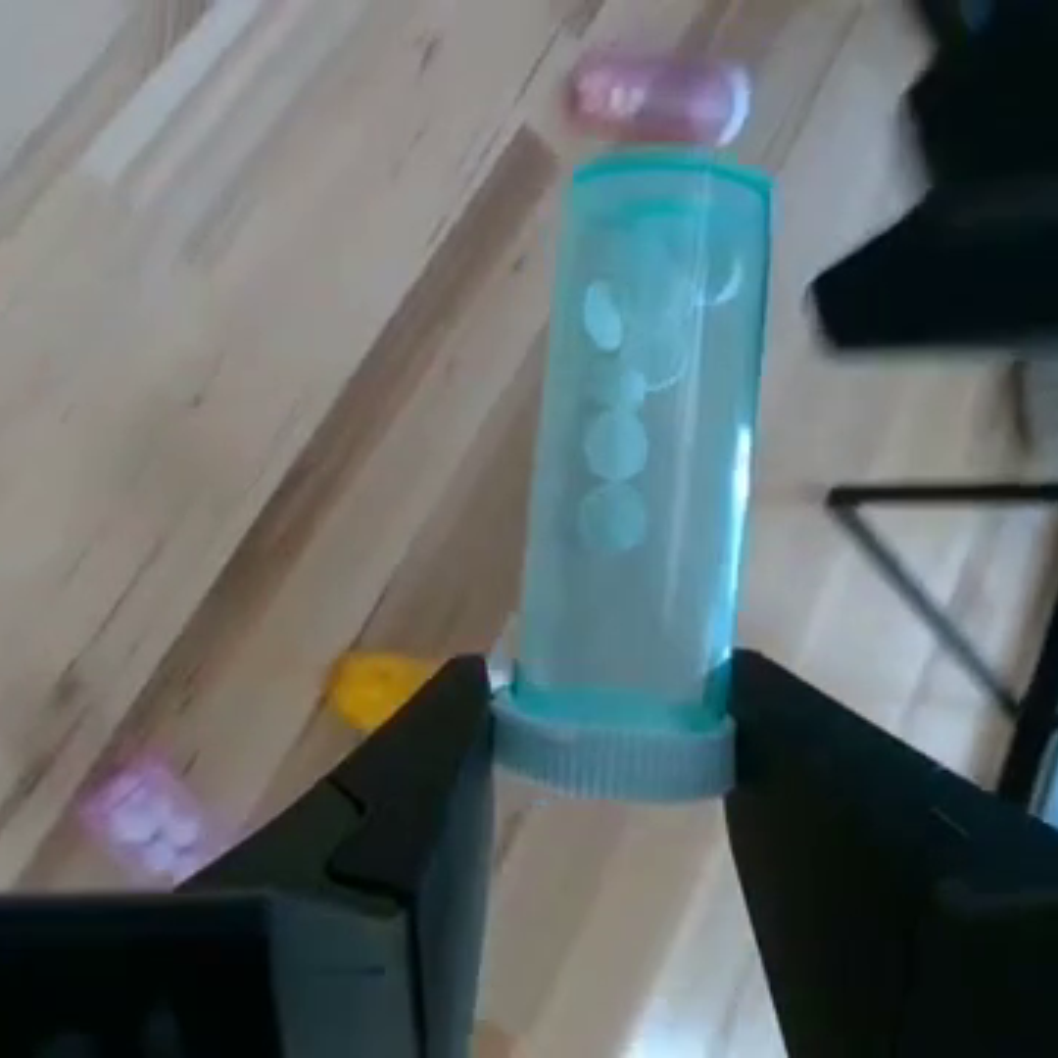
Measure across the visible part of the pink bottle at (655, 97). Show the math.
Actual span ≈ 6.5 cm
Endpoints: (570, 92), (749, 103)
Apparent span = √((749 − 570)² + (103 − 92)²) = 179 px
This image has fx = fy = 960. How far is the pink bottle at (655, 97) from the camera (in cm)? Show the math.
Depth = focal length × actual span ÷ apparent span = 960 × 6.5 ÷ 179 = 34.9 cm
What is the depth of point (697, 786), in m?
0.094
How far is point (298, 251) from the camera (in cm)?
26.4
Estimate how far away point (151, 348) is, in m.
0.241
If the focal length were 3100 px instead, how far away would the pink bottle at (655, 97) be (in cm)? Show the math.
Depth = focal length × actual span ÷ apparent span = 3100 × 6.5 ÷ 179 = 112.6 cm
